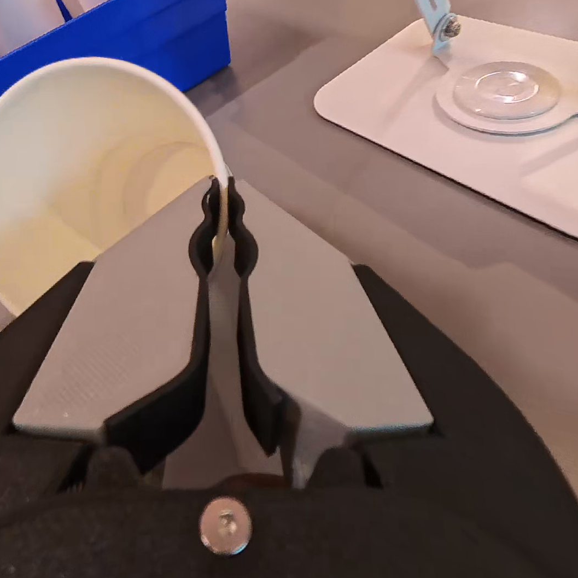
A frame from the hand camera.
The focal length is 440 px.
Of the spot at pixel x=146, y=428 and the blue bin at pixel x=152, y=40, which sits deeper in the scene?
The blue bin at pixel x=152, y=40
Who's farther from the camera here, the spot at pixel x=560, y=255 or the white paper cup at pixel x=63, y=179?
The spot at pixel x=560, y=255
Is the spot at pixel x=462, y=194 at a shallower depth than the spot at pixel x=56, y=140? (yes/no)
No
